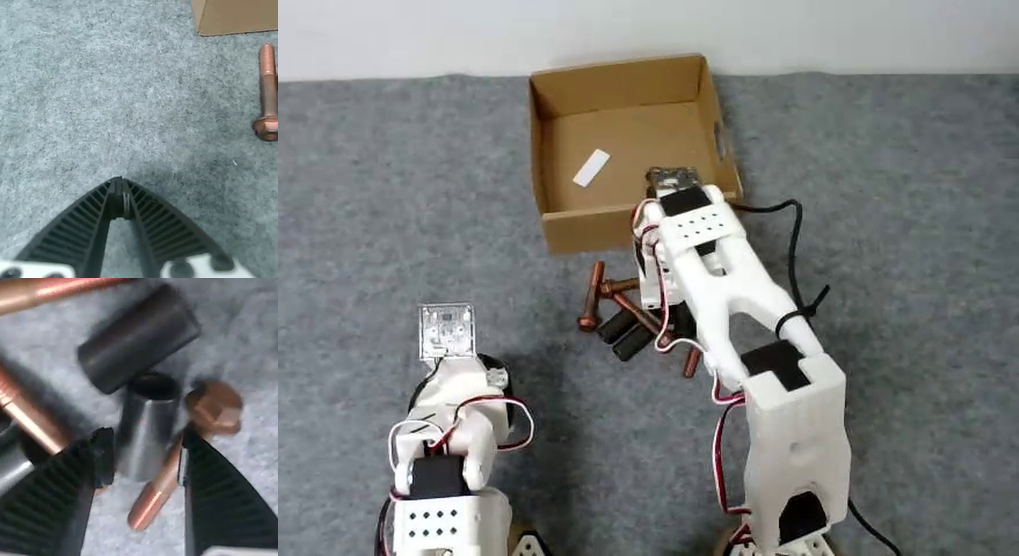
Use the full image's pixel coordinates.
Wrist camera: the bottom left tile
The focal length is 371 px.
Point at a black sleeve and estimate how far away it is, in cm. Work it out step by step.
Location: (138, 346)
Opposite edges: (86, 374), (187, 304)
Apparent size = sqrt((187 - 86)**2 + (374 - 304)**2) = 123 px
Actual size ~ 3.5 cm
Distance = focal length * actual size / apparent size = 371 * 3.5 / 123 = 10.6 cm
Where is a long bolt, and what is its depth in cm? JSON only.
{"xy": [18, 293], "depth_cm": 10.5}
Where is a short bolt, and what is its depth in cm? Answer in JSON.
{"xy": [214, 407], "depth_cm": 11.8}
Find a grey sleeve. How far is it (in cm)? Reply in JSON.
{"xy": [146, 424], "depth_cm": 11.9}
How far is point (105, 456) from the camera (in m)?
0.114
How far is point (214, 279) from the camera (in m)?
0.113
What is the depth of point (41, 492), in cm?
9.6
